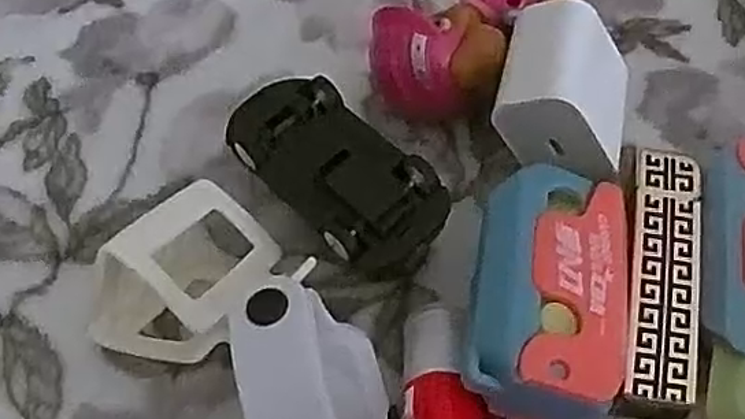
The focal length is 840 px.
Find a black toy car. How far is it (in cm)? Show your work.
Location: (374, 203)
Edges: (300, 215), (373, 128)
Size in pixels = √((373 − 300)² + (215 − 128)²) = 114 px
Real size ≈ 3.3 cm
Distance from the camera = focal length × real size ÷ size in pixels = 840 × 3.3 ÷ 114 = 24.3 cm
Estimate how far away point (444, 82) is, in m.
0.241
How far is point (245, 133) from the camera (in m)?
0.244
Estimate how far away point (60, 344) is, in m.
0.240
